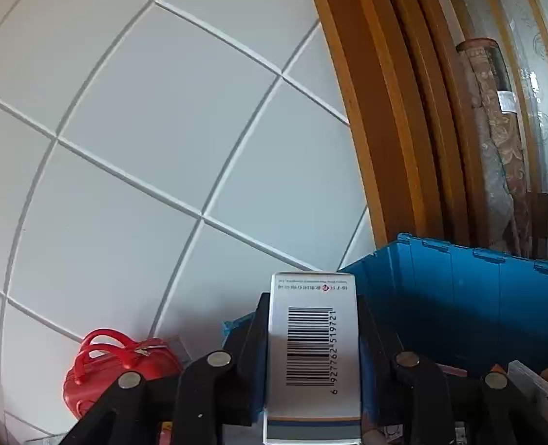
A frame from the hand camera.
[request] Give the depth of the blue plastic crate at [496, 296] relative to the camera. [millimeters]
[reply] 375 mm
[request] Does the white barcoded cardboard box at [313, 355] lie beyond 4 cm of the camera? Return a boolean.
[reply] true
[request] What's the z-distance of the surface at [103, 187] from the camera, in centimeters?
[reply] 60.2 cm
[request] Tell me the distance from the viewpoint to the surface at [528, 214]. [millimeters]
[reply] 926 mm
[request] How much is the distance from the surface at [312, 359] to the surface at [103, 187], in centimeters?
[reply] 66.7 cm
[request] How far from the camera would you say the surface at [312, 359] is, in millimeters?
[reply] 84 mm
